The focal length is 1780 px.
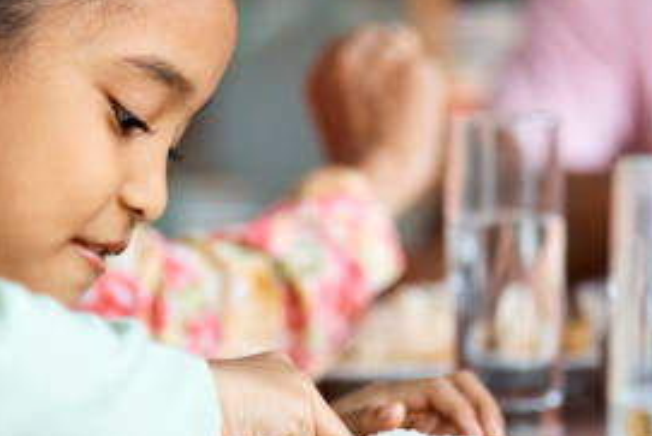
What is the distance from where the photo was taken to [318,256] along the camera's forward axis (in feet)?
5.74

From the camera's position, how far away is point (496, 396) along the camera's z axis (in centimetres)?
149

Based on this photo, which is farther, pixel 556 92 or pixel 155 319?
pixel 556 92

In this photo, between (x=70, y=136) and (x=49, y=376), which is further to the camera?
(x=70, y=136)

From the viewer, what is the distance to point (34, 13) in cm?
116

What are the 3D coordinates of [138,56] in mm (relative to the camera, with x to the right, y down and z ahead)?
(-122, -105, 1166)

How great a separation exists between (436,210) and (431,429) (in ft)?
11.7

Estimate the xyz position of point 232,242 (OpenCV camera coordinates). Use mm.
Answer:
(-94, 24, 1797)

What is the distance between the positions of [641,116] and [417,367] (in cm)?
158

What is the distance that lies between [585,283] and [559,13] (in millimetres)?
962

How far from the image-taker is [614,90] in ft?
10.1

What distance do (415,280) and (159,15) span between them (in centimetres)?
111

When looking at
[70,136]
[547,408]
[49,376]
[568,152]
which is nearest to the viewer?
[49,376]

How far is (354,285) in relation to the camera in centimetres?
176

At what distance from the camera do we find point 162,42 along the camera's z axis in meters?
1.18

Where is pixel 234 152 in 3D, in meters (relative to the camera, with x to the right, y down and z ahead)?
(-0.30, -0.21, 5.81)

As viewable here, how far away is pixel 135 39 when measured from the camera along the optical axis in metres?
1.17

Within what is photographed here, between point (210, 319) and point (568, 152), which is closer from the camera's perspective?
point (210, 319)

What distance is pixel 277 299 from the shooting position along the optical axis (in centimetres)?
175

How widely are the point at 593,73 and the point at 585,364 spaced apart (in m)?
1.47

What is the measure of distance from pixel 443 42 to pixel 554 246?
3.14 metres

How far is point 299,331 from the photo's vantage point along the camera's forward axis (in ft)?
5.75

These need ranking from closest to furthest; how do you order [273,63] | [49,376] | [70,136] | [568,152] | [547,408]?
[49,376] → [70,136] → [547,408] → [568,152] → [273,63]
